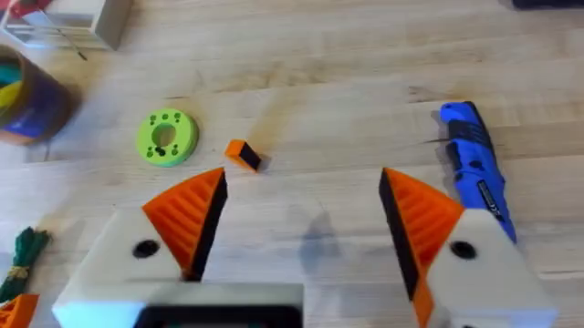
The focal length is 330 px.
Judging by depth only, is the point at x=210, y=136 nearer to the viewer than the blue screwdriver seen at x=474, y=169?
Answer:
No
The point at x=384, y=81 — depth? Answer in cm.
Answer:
49.0
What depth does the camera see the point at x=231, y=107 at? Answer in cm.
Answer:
51.2
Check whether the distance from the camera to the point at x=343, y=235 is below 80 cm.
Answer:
Yes
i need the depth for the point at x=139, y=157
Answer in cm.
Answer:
50.9
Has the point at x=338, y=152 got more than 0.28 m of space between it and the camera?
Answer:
Yes
